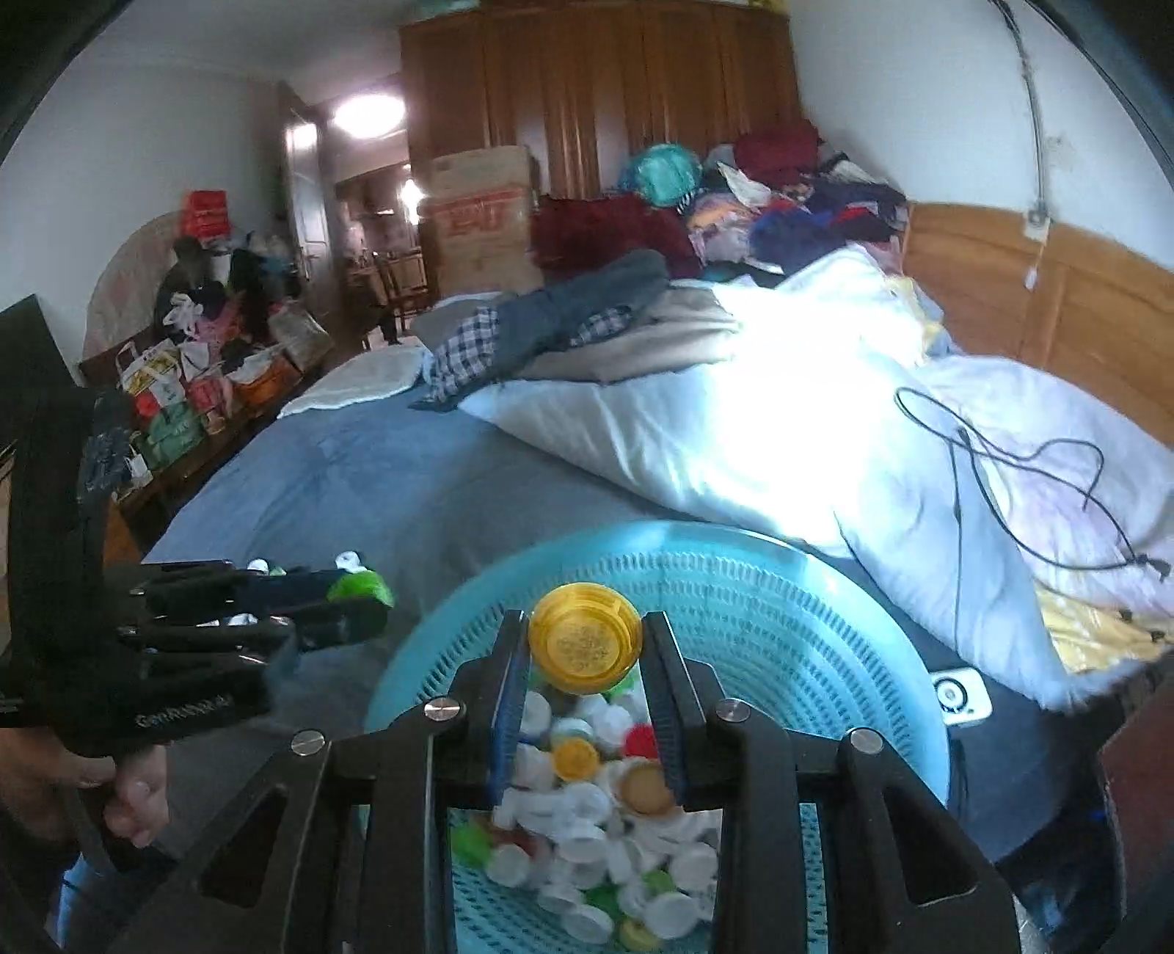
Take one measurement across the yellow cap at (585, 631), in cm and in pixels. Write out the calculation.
Physical span ≈ 2.9 cm
Endpoints: (585, 582), (585, 694)
Span in the image = 694 − 582 = 112 px
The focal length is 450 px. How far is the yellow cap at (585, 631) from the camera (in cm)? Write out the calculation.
Depth = focal length × physical span ÷ span in the image = 450 × 2.9 ÷ 112 = 11.7 cm
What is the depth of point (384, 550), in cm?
54.0
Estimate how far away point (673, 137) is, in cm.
154.1
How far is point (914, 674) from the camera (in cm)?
21.8
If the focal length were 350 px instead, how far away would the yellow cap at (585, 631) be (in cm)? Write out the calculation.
Depth = focal length × physical span ÷ span in the image = 350 × 2.9 ÷ 112 = 9.1 cm
